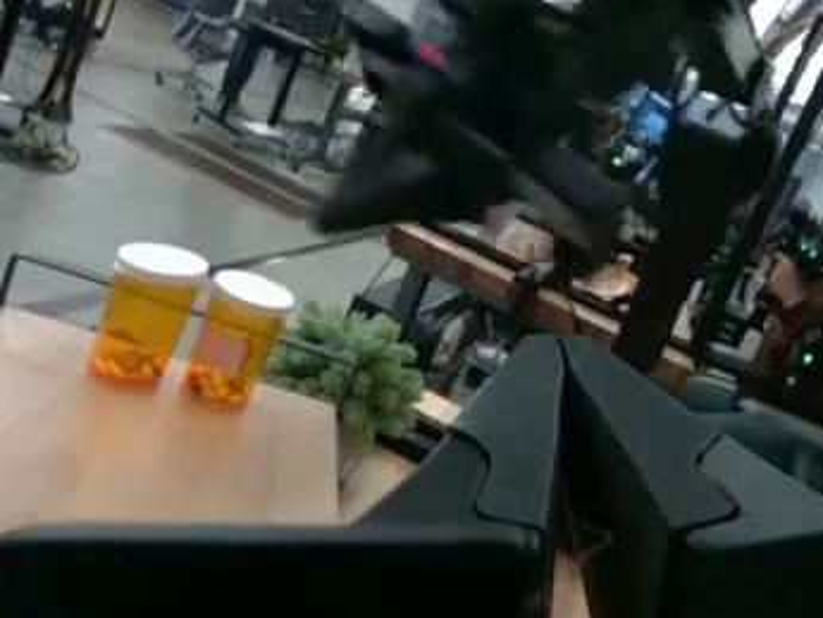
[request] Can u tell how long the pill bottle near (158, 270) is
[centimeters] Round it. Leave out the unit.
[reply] 8
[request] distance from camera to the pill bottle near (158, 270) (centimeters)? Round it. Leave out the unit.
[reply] 40
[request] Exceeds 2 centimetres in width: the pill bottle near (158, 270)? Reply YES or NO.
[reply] YES
